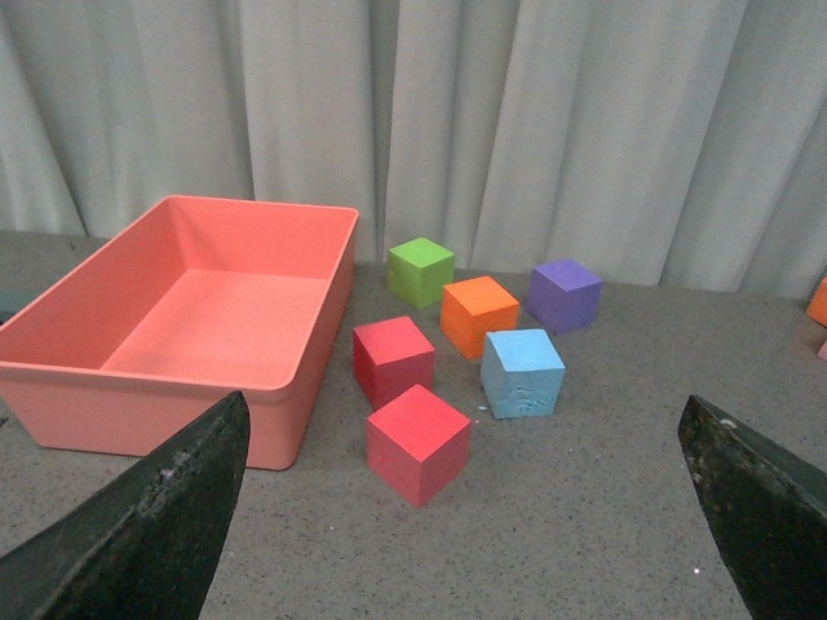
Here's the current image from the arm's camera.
Measured only along the gripper's pointing direction, how far away from the fingertips is the blue block at pixel 521,373? I need it in inches.
Answer:
12 inches
Which side would I find the blue block at pixel 521,373 on relative to my fingers, left or right?
Answer:
right
